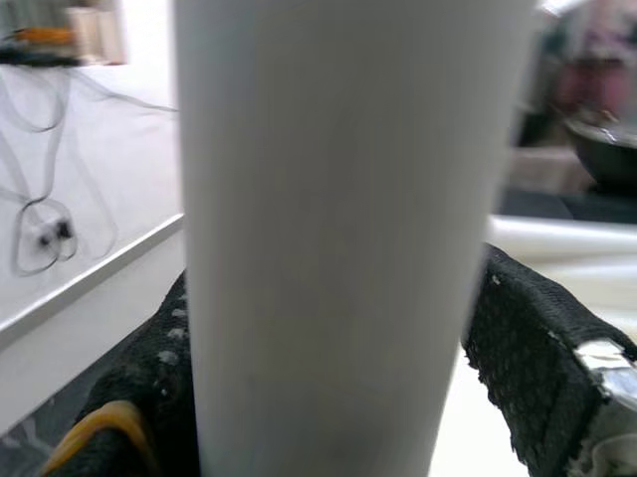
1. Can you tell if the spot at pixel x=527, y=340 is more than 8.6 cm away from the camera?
Nope.
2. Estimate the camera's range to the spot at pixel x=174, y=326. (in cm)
It's 6.4 cm away.
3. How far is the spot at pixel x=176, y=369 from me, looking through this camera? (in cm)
Maybe 5.8 cm.
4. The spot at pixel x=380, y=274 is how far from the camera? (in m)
0.060 m from the camera.
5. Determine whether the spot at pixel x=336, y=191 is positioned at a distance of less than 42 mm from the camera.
Nope.
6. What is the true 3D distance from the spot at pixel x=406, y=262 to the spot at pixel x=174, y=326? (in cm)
I'd say 3.8 cm.
